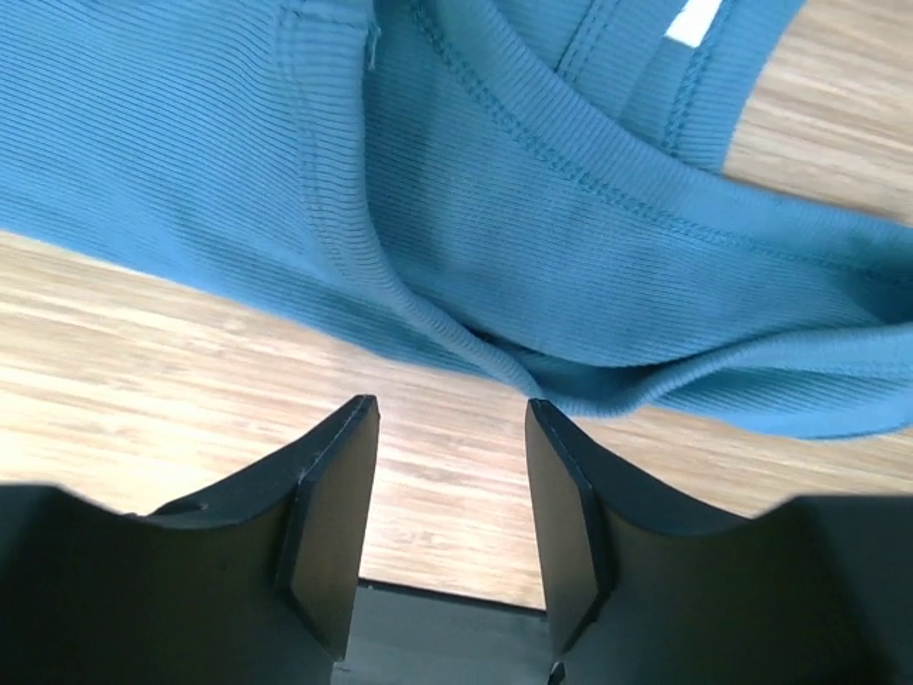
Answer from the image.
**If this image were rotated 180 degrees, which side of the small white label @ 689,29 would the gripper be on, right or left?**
right

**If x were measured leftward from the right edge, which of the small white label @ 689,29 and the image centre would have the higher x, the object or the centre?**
the centre

